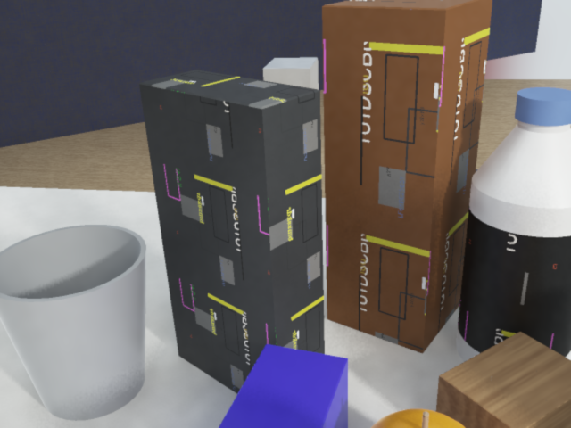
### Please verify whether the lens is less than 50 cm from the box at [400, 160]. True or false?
true

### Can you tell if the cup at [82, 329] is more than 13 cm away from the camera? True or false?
true

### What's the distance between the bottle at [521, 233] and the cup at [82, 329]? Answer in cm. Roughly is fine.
23

